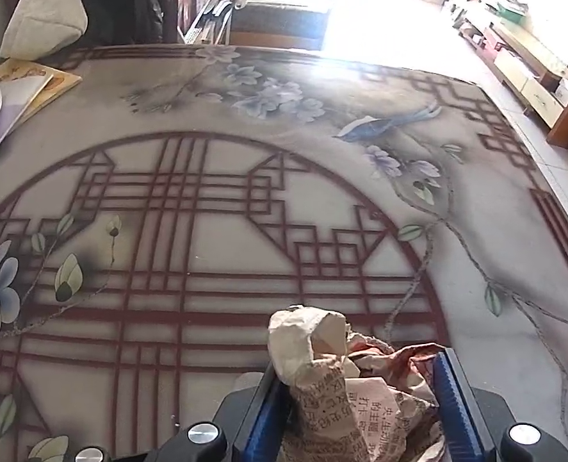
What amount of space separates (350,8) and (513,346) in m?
3.513

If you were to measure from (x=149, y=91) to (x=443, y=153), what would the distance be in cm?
37.0

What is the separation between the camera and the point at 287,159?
39.0 cm

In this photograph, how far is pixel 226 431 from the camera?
0.078 metres

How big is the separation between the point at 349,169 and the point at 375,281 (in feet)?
0.440

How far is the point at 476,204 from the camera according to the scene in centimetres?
38.3

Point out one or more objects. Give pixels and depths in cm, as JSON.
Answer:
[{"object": "crumpled paper wad", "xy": [346, 409], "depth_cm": 8.4}, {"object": "patterned table", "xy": [173, 229], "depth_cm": 31.7}]

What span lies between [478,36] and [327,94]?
10.806ft

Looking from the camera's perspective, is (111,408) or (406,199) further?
(406,199)

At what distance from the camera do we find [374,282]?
11.91 inches

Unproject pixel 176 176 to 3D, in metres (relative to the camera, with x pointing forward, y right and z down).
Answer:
(0.358, -0.102, -0.051)

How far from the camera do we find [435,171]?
0.411 metres

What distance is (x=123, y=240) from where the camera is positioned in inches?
11.99

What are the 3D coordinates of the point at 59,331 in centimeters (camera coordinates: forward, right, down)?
(24.7, -16.7, 6.7)

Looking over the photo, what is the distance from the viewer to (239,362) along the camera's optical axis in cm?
25.0

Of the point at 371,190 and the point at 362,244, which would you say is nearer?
the point at 362,244

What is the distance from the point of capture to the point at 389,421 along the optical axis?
9.1 cm

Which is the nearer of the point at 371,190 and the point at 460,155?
the point at 371,190
